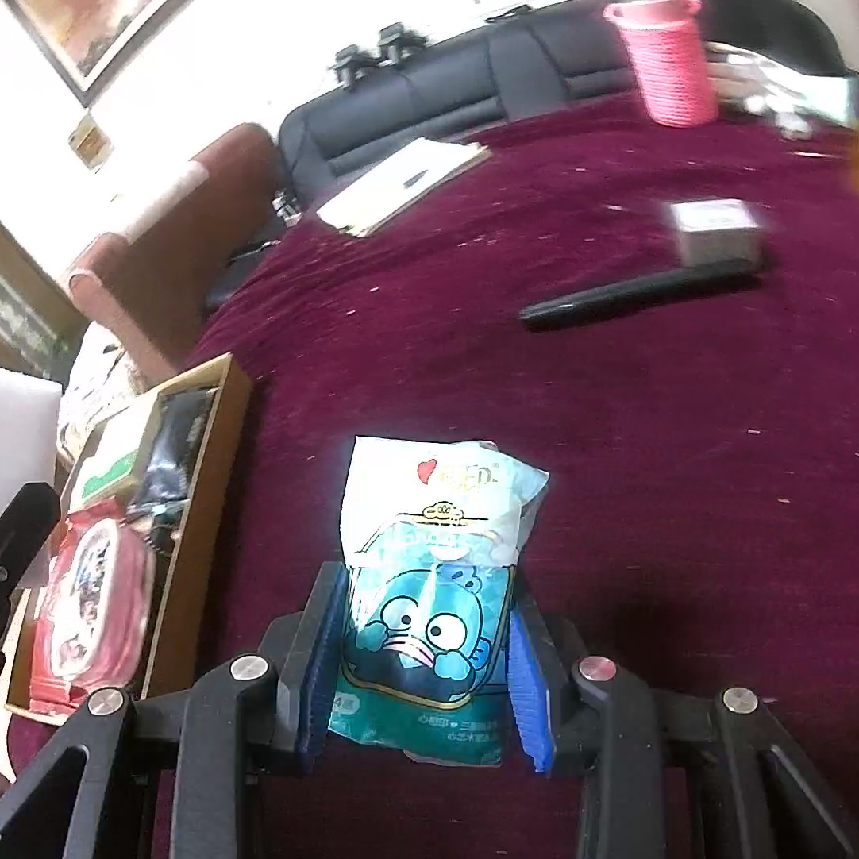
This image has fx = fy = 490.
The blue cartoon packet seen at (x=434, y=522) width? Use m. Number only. 0.034
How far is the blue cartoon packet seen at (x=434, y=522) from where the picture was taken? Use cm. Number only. 10.5
